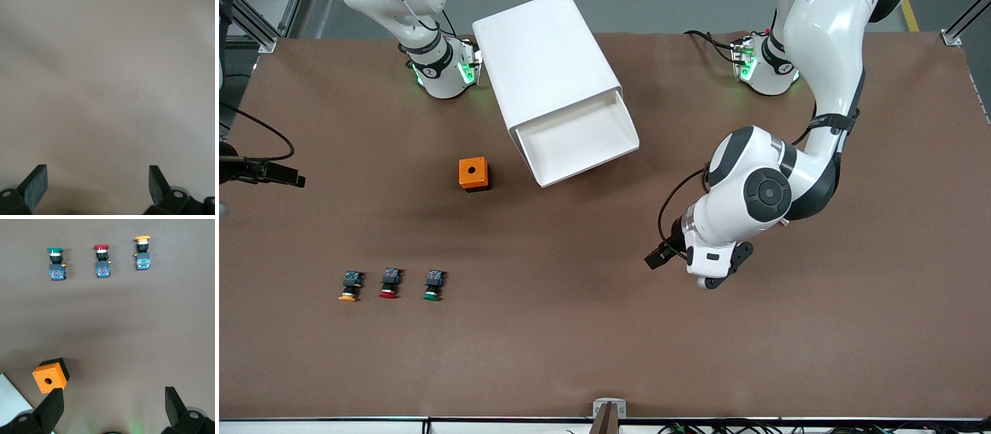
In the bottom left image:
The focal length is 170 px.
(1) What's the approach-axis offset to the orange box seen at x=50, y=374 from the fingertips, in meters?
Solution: Around 0.331 m forward.
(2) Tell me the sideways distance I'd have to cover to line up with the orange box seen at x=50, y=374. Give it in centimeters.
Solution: I'd say 20.5 cm left.
